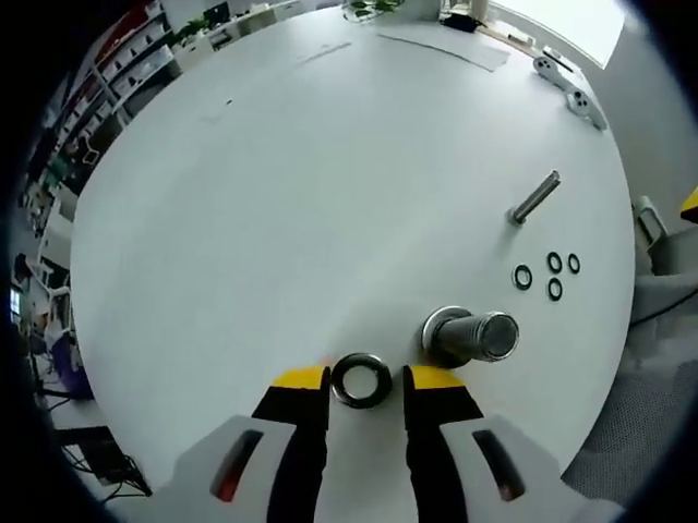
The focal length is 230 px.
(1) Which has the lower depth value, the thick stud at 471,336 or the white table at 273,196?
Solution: thick stud
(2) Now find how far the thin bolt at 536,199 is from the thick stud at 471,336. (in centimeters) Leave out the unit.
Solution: 11.7
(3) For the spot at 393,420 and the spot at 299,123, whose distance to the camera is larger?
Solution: spot at 299,123
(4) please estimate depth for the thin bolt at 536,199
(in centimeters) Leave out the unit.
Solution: 12.5
